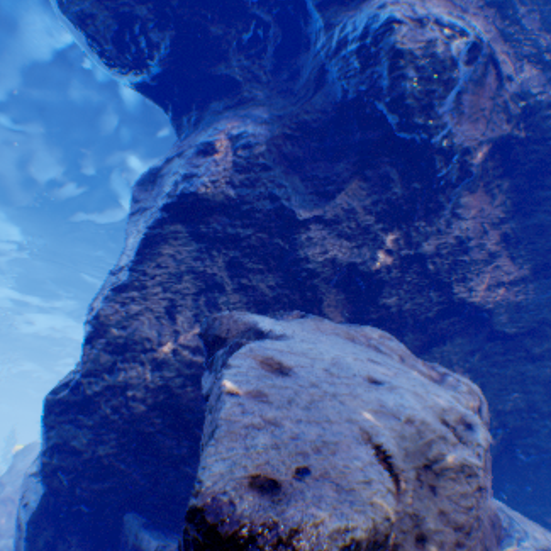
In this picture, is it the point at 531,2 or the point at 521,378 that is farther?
the point at 521,378

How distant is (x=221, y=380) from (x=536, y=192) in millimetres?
4402

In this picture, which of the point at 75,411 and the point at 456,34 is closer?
the point at 456,34

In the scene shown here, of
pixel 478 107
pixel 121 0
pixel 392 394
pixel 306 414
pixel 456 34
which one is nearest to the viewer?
pixel 306 414

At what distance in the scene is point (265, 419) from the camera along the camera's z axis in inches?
82.0

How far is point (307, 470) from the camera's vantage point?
1.87 metres

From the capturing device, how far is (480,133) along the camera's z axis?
4.91 meters

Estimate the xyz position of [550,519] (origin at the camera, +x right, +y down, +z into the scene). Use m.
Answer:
(3.27, 2.91, 6.47)

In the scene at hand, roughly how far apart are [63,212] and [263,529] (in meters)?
18.3

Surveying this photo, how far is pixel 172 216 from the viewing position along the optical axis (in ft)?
16.4

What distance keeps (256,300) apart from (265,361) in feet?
7.29

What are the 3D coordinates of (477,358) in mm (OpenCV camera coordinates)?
(2154, 887, 5794)

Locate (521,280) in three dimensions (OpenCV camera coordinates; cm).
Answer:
(251, 5, 554)

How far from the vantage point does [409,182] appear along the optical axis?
4897 millimetres

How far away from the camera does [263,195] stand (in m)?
4.93

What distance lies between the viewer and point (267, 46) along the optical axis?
5.73 meters

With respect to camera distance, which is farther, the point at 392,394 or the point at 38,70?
the point at 38,70

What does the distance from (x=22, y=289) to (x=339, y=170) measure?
77.8 feet

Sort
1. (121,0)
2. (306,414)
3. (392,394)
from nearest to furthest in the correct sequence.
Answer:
(306,414), (392,394), (121,0)

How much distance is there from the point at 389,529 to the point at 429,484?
33.7 inches

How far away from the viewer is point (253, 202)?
194 inches

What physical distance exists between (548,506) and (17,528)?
5930 millimetres

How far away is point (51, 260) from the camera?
864 inches
